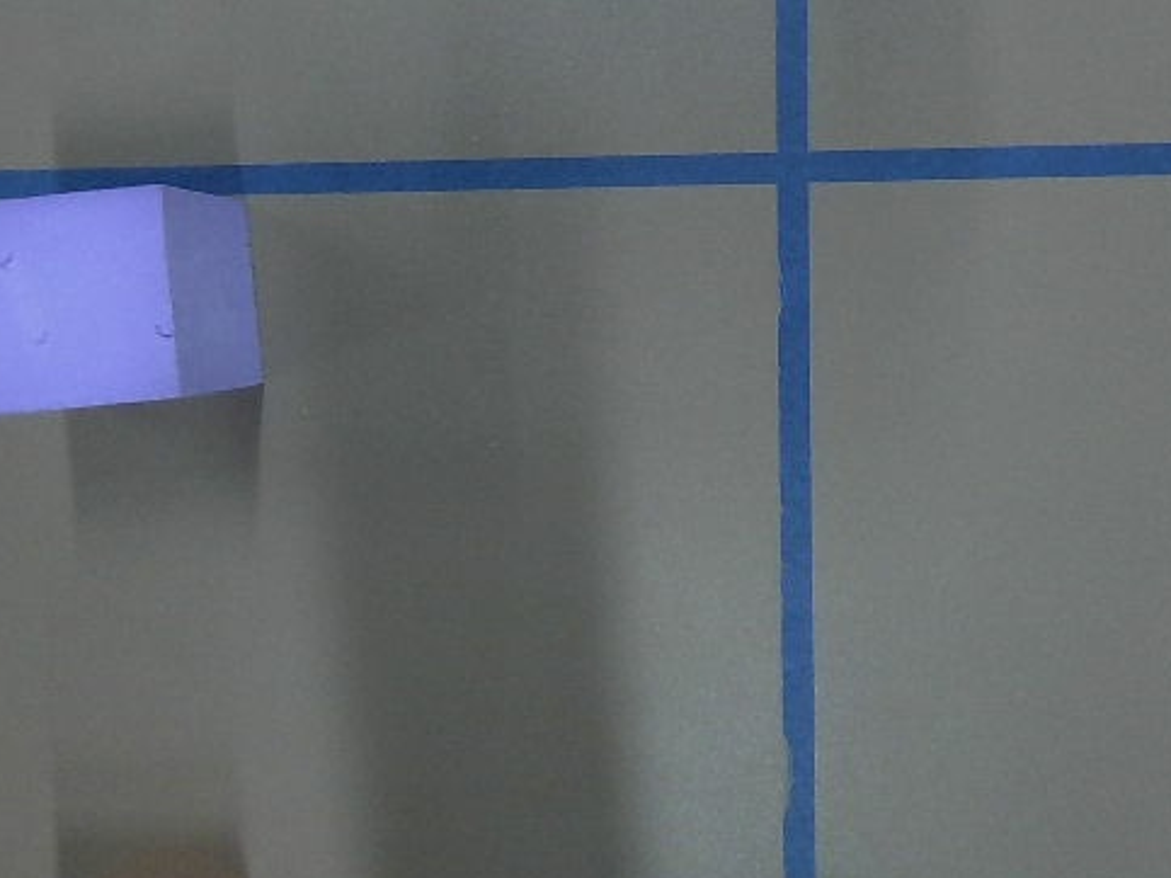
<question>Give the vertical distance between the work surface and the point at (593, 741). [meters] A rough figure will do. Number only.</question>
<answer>0.00</answer>
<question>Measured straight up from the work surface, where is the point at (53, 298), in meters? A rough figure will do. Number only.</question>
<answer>0.06</answer>
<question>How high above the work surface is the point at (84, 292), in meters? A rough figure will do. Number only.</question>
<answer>0.06</answer>
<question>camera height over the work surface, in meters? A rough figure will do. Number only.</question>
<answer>0.36</answer>
